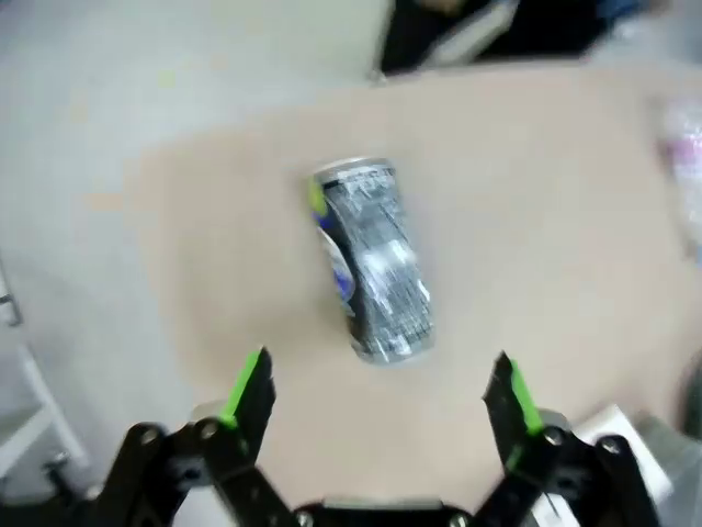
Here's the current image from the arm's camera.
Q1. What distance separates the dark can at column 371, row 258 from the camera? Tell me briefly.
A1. Looking through the camera, the dark can at column 371, row 258 is about 220 mm away.

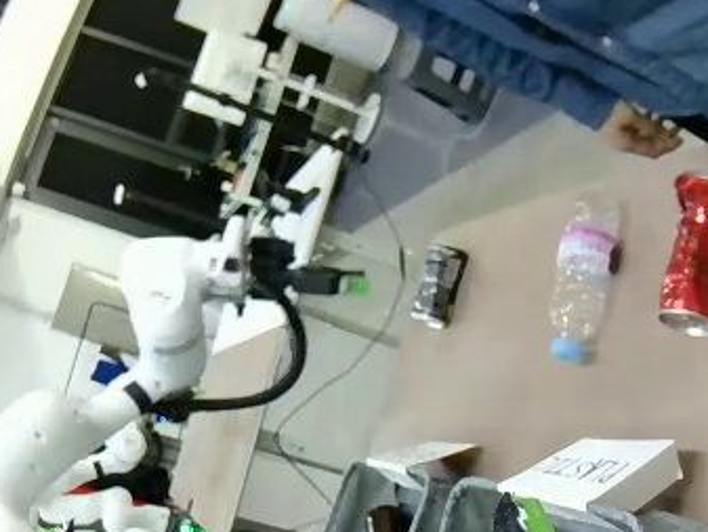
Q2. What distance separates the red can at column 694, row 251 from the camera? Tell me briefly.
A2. Looking through the camera, the red can at column 694, row 251 is about 589 mm away.

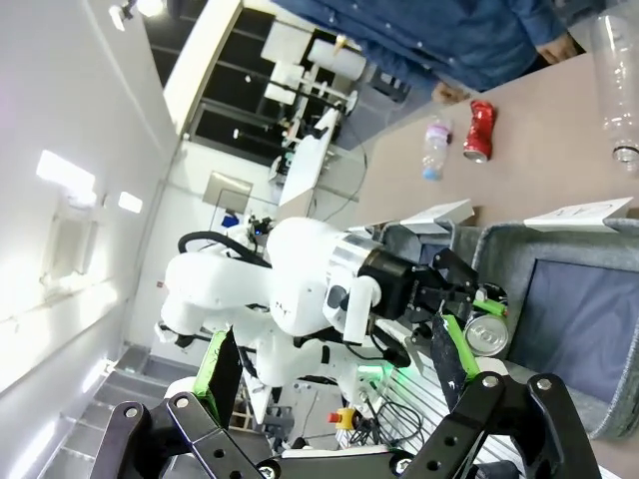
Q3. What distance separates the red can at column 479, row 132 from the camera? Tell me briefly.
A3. Looking through the camera, the red can at column 479, row 132 is about 666 mm away.

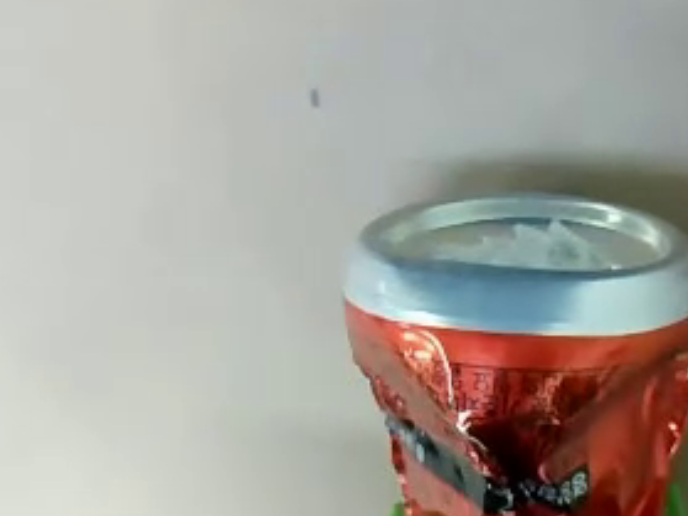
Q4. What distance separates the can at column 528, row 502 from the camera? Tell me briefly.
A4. Looking through the camera, the can at column 528, row 502 is about 119 mm away.

